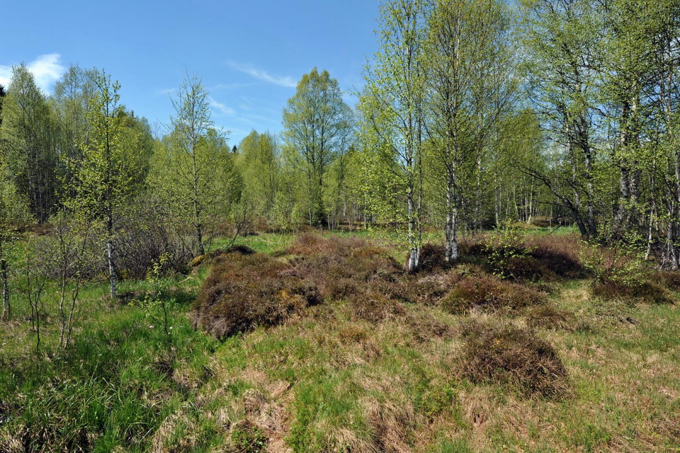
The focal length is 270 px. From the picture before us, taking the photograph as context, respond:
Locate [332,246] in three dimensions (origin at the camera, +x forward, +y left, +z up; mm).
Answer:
(14141, 385, -1057)

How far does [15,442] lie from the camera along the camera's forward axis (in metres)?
3.34

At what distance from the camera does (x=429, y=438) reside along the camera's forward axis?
354 cm

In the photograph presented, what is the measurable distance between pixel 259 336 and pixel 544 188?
39.2 m

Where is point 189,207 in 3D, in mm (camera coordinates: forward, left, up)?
(13328, 7355, 934)

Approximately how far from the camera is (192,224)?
1374cm

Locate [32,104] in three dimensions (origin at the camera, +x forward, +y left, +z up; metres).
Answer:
(24.73, 27.82, 11.05)

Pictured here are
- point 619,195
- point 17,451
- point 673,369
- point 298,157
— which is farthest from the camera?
point 298,157

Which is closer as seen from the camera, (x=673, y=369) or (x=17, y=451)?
(x=17, y=451)

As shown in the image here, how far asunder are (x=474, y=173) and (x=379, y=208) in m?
4.15

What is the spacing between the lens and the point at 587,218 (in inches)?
497

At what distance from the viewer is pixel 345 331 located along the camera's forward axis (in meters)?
6.08

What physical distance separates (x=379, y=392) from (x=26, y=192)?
29.6m

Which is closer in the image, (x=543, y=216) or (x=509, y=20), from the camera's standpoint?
(x=509, y=20)

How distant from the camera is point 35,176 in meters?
26.6

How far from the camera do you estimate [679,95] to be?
333 inches

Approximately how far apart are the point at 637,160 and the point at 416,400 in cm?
1043

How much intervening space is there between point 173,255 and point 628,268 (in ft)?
52.4

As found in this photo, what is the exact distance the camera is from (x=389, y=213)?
9.55 meters

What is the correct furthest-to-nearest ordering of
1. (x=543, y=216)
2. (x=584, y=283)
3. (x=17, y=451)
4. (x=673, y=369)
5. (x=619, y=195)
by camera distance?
(x=543, y=216), (x=619, y=195), (x=584, y=283), (x=673, y=369), (x=17, y=451)

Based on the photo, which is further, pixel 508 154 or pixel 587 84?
pixel 508 154

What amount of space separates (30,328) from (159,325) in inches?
108

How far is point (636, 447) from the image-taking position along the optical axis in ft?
10.3
